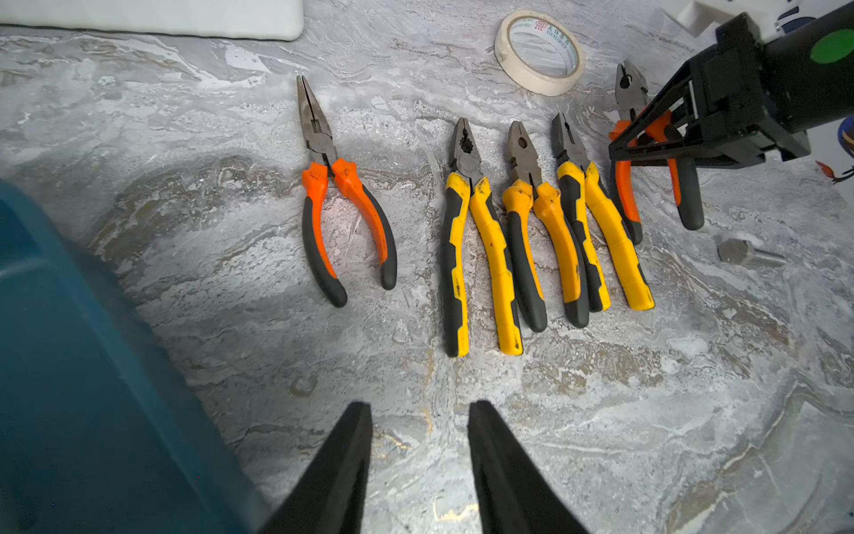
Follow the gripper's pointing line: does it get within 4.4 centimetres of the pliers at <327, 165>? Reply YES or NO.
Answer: NO
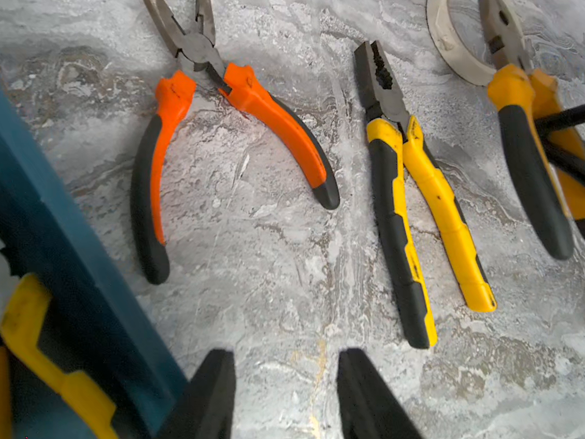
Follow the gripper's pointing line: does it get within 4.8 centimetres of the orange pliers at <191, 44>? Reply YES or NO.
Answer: NO
